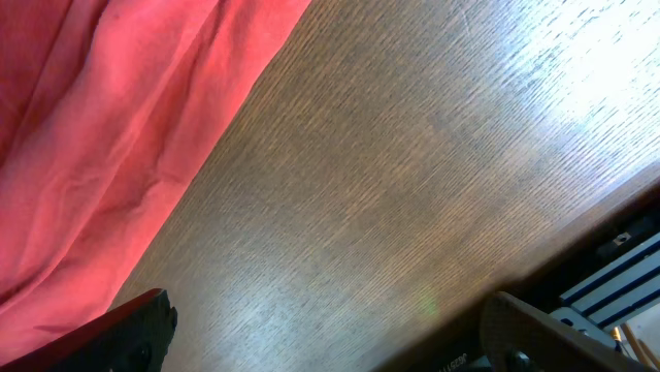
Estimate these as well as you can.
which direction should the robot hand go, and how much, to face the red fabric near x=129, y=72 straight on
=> left 3.6 in and up 2.1 in
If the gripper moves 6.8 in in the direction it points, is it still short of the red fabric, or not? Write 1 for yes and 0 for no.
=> 0
